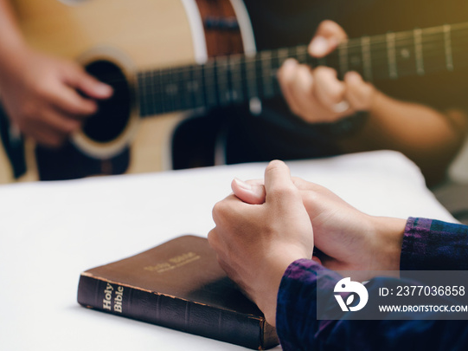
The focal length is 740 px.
### Find the depth of the guitar neck. I need it in centimeters.
Looks like 100.2 centimetres.

### Depth of the book cover from the viewer in centimeters?
That's 58.2 centimetres.

